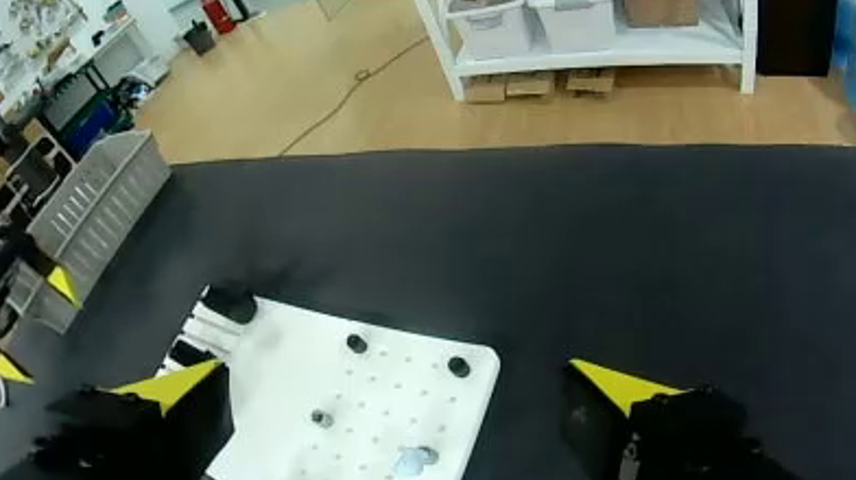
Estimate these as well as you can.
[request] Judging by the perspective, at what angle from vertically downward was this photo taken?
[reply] about 43°
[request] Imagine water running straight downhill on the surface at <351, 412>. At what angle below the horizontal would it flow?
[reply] about 0°
